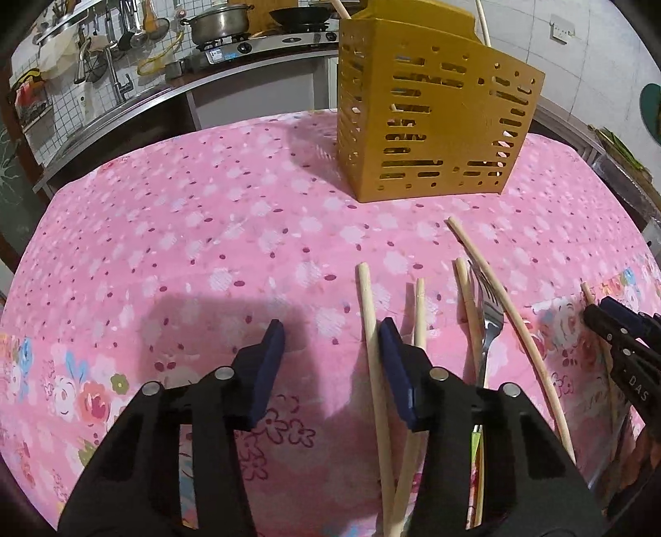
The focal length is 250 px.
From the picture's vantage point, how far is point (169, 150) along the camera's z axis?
248 mm

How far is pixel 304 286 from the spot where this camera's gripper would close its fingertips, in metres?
0.028

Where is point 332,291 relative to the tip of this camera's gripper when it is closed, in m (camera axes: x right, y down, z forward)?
(0.001, -0.020, 0.007)

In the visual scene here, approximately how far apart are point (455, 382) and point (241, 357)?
7.6 centimetres

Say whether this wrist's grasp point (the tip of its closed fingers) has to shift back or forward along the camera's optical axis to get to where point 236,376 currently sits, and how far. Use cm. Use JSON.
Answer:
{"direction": "back", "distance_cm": 5.6}

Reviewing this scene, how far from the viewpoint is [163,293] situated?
0.134m

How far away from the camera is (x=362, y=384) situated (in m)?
0.108

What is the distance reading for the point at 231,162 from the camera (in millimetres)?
218

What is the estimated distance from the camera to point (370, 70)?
0.358ft

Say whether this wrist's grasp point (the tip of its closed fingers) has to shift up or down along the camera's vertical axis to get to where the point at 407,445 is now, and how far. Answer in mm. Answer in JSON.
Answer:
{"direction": "down", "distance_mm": 47}

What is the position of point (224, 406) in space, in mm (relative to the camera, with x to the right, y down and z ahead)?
(-31, 42, 62)

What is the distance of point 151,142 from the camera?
0.659 metres

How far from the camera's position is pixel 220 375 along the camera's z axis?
7.4cm

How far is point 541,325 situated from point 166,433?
0.652 feet

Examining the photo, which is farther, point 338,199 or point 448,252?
point 338,199

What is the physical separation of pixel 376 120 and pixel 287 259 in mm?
100

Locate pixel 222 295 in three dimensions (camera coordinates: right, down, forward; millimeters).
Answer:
(-61, 18, 135)

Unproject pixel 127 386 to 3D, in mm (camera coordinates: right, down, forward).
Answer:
(-114, 69, 97)

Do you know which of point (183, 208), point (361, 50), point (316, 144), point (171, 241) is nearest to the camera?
point (361, 50)

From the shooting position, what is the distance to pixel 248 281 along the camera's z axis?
141 millimetres

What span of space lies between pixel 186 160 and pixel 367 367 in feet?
0.859

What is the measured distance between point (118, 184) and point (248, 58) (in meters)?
0.803

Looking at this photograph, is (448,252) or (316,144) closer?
(448,252)

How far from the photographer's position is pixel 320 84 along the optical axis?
933mm

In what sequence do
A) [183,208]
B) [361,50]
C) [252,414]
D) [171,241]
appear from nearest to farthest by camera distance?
[252,414]
[361,50]
[171,241]
[183,208]

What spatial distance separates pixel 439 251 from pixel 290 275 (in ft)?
0.311
